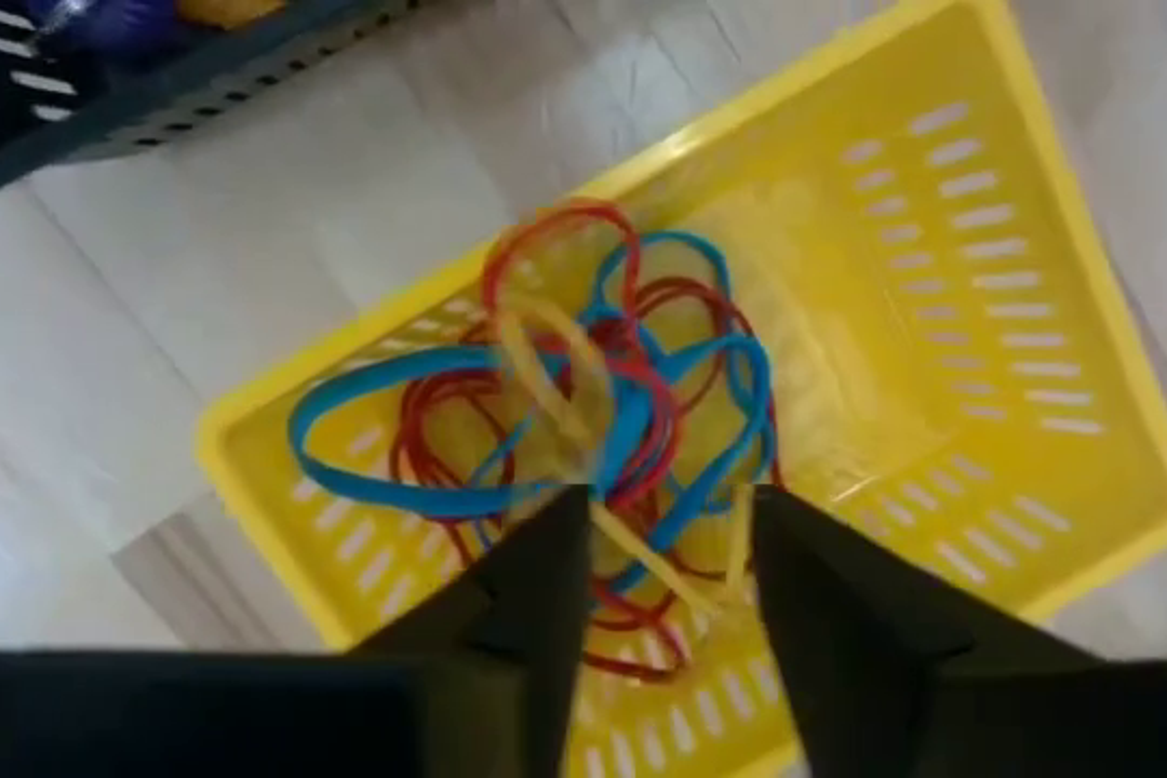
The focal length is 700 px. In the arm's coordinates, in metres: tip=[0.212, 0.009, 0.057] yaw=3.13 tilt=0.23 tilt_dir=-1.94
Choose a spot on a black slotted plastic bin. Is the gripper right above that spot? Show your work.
Black slotted plastic bin: at (22, 111)
Spot straight below the gripper: (638, 448)
Offset right in the picture ≈ -0.118 m
Offset up in the picture ≈ 0.067 m
Picture right, in the arm's axes = (cos(yaw), sin(yaw)) = (cos(3.13), sin(3.13)) = (-1.000, 0.012)
Picture up, in the arm's axes = (-sin(yaw), cos(yaw)) = (-0.012, -1.000)
Move = offset right × picture right + offset up × picture up = -0.118 × (-1.000, 0.012) + 0.067 × (-0.012, -1.000) = (0.117, -0.068) m
Goal = tip + move = (0.212, 0.009) + (0.117, -0.068) = (0.329, -0.059) m
Distance to move = √(0.117² + (-0.068)²) = 0.135 m
Lined up (within 0.02 m)? 0.135 ≥ 0.02, so no
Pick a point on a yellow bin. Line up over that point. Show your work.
Yellow bin: at (876, 184)
Spot straight below the gripper: (638, 448)
Offset right in the picture ≈ 0.055 m
Offset up in the picture ≈ 0.059 m
Picture right, in the arm's axes = (cos(yaw), sin(yaw)) = (cos(3.13), sin(3.13)) = (-1.000, 0.012)
Picture up, in the arm's axes = (-sin(yaw), cos(yaw)) = (-0.012, -1.000)
Move = offset right × picture right + offset up × picture up = 0.055 × (-1.000, 0.012) + 0.059 × (-0.012, -1.000) = (-0.056, -0.058) m
Goal = tip + move = (0.212, 0.009) + (-0.056, -0.058) = (0.156, -0.049) m
Distance to move = √((-0.056)² + (-0.058)²) = 0.081 m
Lined up to begin with (within 0.02 m)? 0.081 ≥ 0.02, so no
